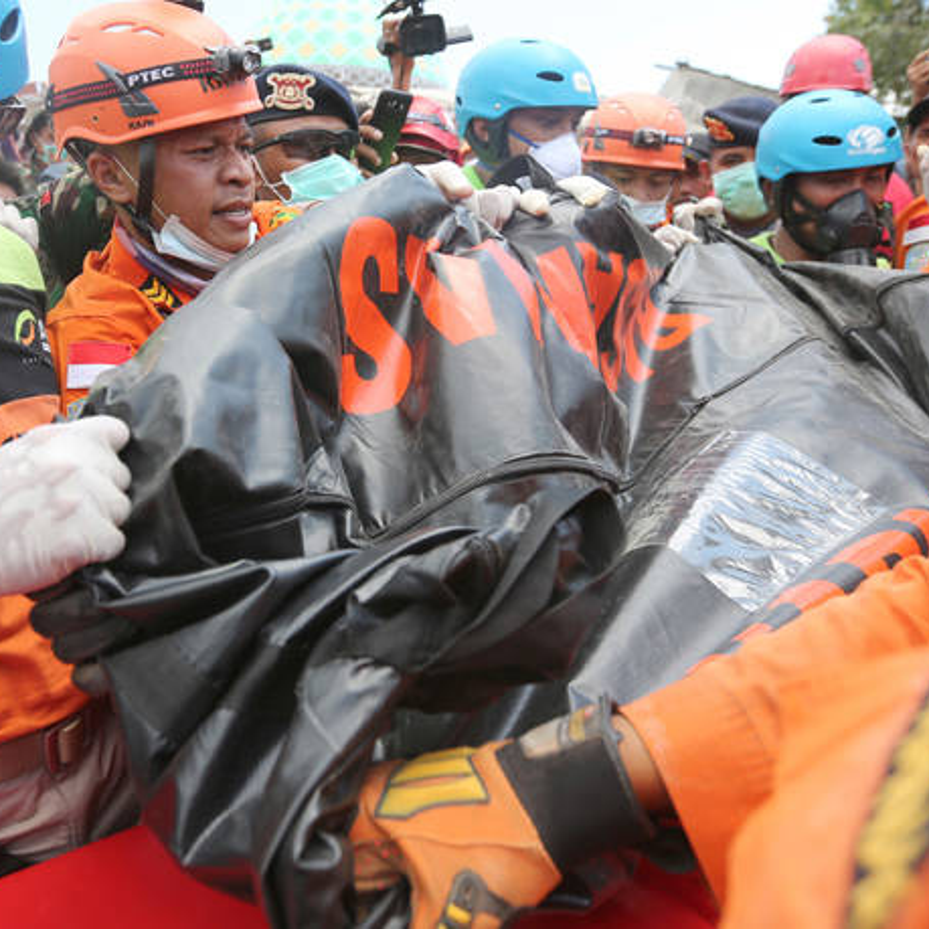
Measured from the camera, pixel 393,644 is 67.0 cm away.
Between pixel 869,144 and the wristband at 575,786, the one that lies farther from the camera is pixel 869,144.
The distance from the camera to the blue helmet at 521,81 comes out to 232.9 cm.
